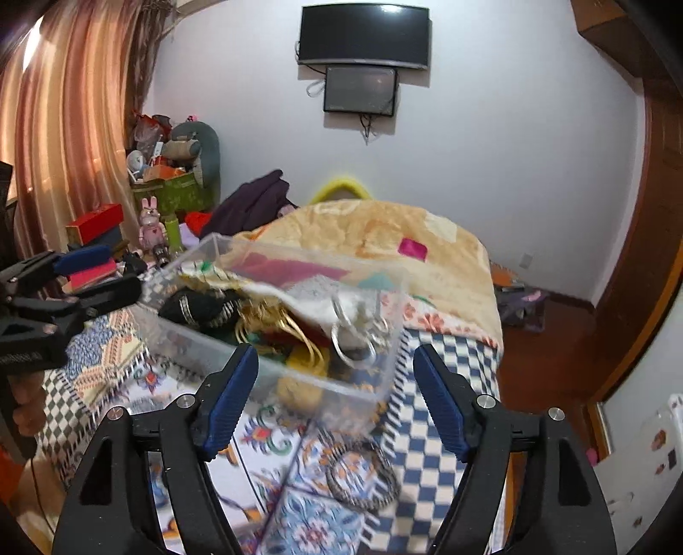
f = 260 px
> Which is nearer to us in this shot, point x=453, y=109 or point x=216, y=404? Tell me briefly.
Point x=216, y=404, it seems.
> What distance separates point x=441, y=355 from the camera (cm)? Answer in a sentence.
The camera is 26.8 centimeters from point x=441, y=355.
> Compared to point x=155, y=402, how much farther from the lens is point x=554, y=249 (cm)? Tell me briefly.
Estimated 113.9 centimeters.
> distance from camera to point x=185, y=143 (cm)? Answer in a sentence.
The depth is 140.3 centimeters.
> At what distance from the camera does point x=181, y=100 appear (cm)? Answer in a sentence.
I'd estimate 139.1 centimeters.
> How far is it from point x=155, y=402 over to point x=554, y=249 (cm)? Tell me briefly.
About 207.7 centimeters.
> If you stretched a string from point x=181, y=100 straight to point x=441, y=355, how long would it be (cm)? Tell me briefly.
roughly 225.0 centimeters
